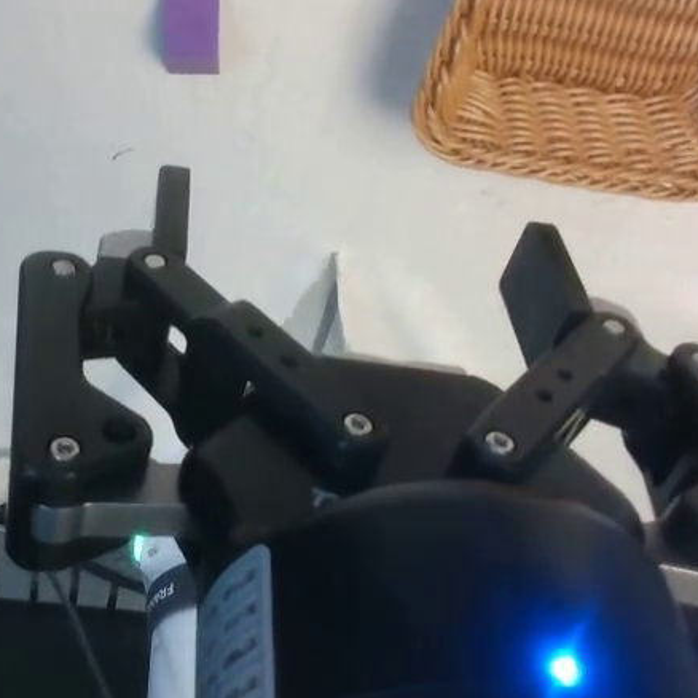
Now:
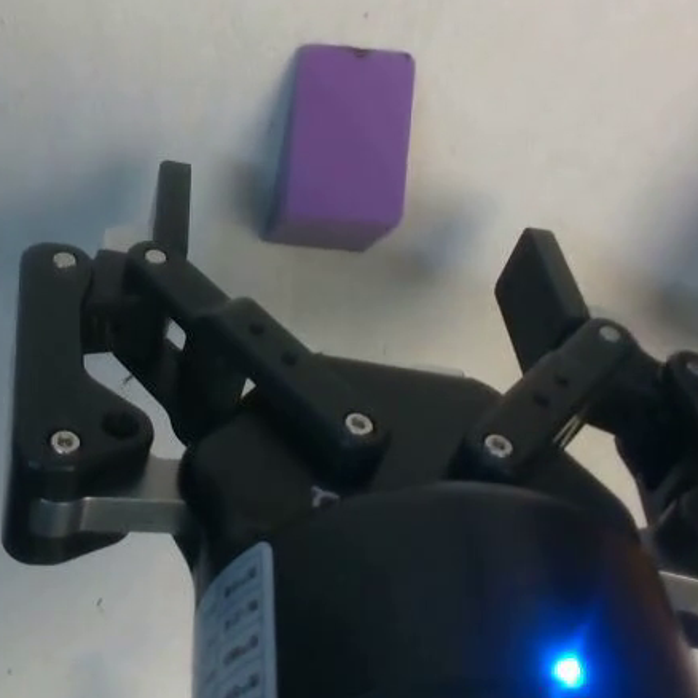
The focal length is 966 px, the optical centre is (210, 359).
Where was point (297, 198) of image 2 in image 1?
[170, 49]
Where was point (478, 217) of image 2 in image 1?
[274, 51]
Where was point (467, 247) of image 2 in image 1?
[273, 67]
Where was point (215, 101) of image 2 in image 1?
[130, 5]
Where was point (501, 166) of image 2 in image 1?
[277, 23]
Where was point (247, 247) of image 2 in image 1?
[162, 79]
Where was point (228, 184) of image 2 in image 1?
[145, 46]
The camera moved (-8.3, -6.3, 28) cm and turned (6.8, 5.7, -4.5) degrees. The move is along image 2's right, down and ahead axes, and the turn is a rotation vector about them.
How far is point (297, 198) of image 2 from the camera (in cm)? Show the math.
In image 1: (170, 49)
Lens distortion: small
With the camera's turn undone = (170, 49) rotated by (-6.8, -5.7, 4.5) degrees = (95, 164)
Parallax in x = 95 - 297 = -202 px
Pixels from centre = 95 - 210 = -115 px
Depth = (focal length * move right - pixels from centre * move ahead) / parallax = (966 * (-8.3) - (-115) * 28) / (-202) = (-8017.8 - (-3220)) / (-202) = -4797.8 / (-202) = 23.8 cm
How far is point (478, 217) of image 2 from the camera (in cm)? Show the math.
In image 1: (274, 51)
Lens distortion: small
With the camera's turn undone = (274, 51) rotated by (-6.8, -5.7, 4.5) degrees = (196, 176)
Parallax in x = 196 - 478 = -282 px
Pixels from centre = 196 - 210 = -14 px
Depth = (focal length * move right - pixels from centre * move ahead) / parallax = (966 * (-8.3) - (-14) * 28) / (-282) = (-8017.8 - (-392)) / (-282) = -7625.8 / (-282) = 27.0 cm
